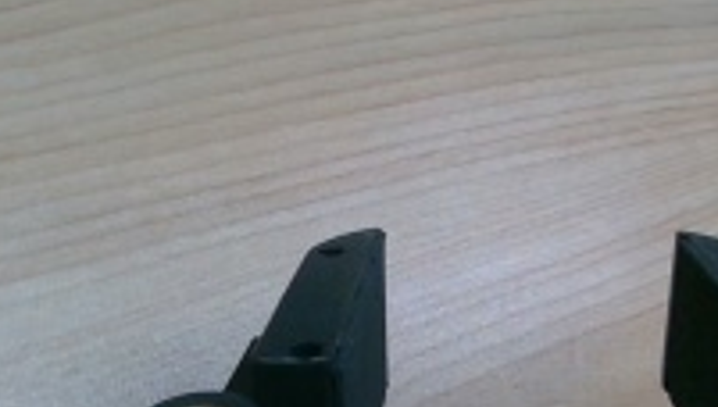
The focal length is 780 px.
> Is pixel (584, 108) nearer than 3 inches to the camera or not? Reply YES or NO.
NO.
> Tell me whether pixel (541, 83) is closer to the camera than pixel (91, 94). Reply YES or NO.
NO.
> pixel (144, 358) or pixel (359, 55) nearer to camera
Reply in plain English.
Pixel (144, 358).
